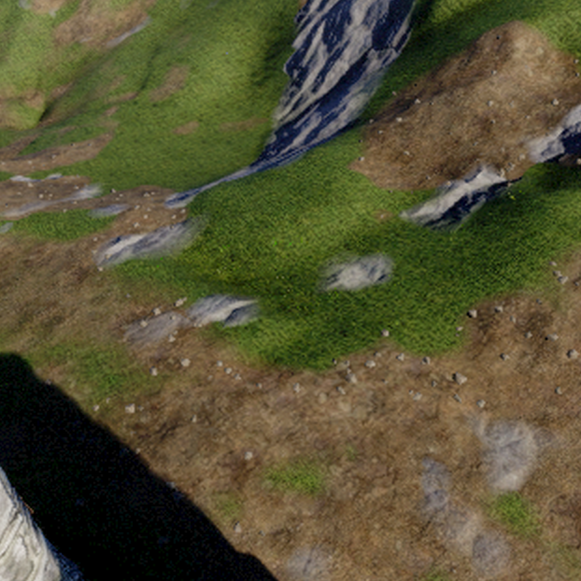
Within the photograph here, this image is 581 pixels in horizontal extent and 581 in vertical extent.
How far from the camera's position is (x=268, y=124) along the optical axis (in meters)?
38.9

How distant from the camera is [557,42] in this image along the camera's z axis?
28441 millimetres

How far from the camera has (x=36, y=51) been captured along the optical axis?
167ft

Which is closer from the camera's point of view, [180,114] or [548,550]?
[548,550]

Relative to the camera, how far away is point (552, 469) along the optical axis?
57.0 ft

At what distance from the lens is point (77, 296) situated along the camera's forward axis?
2375 centimetres

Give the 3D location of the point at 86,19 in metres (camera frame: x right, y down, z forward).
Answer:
(-19.34, -25.82, 51.64)

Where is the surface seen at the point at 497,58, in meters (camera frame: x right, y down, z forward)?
(9.57, -11.06, 28.62)

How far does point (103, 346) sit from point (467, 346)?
1219cm

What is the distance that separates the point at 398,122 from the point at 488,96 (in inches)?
157

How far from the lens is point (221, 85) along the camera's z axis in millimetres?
42624

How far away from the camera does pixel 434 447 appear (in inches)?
703

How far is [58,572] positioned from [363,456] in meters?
11.8

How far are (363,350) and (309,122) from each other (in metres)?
19.2

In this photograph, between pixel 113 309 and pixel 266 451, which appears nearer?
pixel 266 451

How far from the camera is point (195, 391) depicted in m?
19.4

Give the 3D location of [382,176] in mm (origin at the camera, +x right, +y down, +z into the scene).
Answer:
(3903, -5218, 27007)

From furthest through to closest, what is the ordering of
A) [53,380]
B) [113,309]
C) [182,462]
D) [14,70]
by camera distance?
[14,70]
[113,309]
[53,380]
[182,462]

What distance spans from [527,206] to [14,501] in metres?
20.8

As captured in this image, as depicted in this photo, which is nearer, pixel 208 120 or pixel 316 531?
pixel 316 531

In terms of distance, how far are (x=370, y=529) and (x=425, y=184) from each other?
49.2 ft

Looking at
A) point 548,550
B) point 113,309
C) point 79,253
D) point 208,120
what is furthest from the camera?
point 208,120

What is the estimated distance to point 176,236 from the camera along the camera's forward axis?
2724 cm
